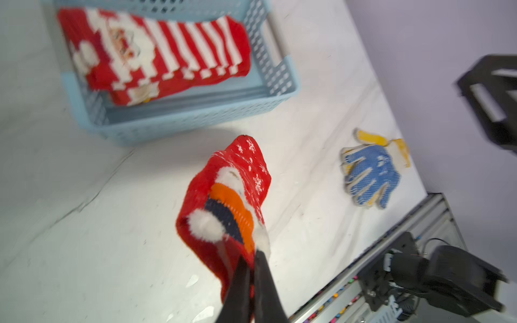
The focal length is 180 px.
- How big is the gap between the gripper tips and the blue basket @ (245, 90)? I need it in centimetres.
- 31.3 centimetres.
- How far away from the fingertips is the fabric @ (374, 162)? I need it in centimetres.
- 44.3 centimetres.
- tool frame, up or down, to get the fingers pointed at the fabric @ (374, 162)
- Down.
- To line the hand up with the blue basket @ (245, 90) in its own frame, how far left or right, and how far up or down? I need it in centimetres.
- 1.8 centimetres left; 4.0 centimetres up.
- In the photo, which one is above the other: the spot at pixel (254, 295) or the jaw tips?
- The jaw tips.
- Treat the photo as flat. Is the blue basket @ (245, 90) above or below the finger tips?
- Above.
